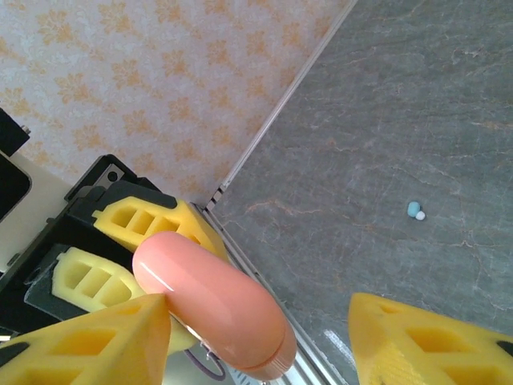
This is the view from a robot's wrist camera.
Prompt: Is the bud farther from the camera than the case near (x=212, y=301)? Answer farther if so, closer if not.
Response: farther

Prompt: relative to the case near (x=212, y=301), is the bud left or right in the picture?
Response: right

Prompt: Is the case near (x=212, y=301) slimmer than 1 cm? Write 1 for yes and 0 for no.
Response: 0

